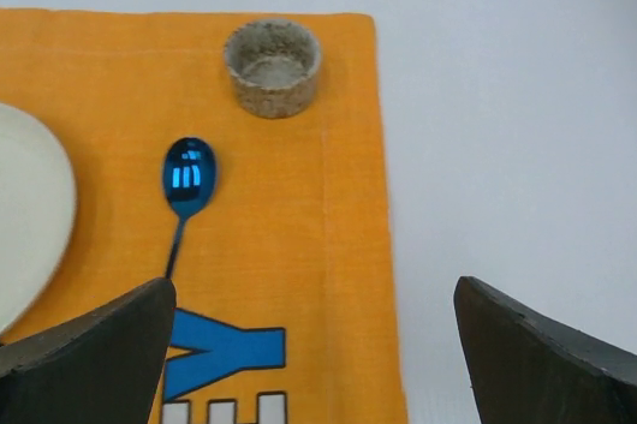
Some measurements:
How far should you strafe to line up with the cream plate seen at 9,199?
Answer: Left by 21.4 centimeters
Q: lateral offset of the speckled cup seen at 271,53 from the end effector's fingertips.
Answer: Left by 4.0 centimeters
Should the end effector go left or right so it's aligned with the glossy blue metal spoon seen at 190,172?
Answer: Left
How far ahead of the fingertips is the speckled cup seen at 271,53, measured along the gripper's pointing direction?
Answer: 27.3 centimeters
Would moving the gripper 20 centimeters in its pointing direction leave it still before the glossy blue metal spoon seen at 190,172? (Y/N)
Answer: N
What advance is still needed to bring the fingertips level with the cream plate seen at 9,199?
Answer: 14.0 centimeters
